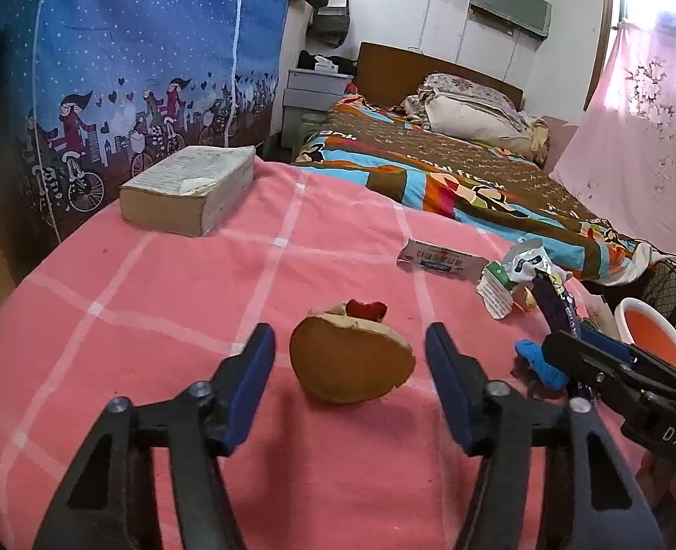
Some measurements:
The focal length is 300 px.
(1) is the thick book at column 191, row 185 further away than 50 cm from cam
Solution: no
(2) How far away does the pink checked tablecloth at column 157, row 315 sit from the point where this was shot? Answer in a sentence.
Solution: The distance from the camera to the pink checked tablecloth at column 157, row 315 comes out to 15.0 cm.
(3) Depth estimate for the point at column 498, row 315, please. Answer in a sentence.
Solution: The point at column 498, row 315 lies at roughly 19.6 cm from the camera.
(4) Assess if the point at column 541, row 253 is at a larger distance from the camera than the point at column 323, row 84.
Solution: no
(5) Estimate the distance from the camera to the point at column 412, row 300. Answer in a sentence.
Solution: Looking through the camera, the point at column 412, row 300 is about 19.7 cm away.
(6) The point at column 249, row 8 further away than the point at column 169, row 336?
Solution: yes
